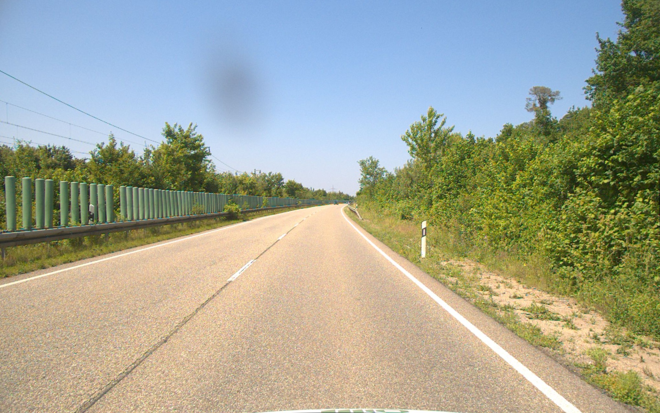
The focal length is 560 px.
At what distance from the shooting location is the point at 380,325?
6.99m

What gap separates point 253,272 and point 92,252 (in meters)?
5.59

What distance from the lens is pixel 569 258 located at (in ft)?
39.9

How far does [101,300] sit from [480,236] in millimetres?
13301

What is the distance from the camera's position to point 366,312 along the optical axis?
787 cm

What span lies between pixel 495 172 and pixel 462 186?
4.50 metres

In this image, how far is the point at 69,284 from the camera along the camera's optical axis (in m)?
9.73

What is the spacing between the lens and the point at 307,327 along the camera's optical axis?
681 centimetres

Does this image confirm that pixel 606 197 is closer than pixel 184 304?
No

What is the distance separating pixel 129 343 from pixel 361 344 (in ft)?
8.09

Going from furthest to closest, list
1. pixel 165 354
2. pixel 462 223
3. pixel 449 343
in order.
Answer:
pixel 462 223 > pixel 449 343 > pixel 165 354

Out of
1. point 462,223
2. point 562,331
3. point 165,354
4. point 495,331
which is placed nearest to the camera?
point 165,354

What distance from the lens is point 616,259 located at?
1094 centimetres

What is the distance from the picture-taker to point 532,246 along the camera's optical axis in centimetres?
1546

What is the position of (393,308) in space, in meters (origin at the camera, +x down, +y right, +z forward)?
(1.50, 0.87, 8.35)

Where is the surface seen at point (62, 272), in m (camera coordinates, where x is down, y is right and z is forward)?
(1.34, -5.53, 11.23)

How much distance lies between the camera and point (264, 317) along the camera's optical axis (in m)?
7.36

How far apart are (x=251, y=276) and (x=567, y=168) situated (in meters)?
8.20

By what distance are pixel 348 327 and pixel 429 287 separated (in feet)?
12.3

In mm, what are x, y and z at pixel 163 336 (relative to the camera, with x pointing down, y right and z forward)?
(1427, -1943, 6253)

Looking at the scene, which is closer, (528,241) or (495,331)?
(495,331)

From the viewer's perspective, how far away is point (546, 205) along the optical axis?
47.7 feet

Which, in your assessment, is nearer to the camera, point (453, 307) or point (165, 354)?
point (165, 354)
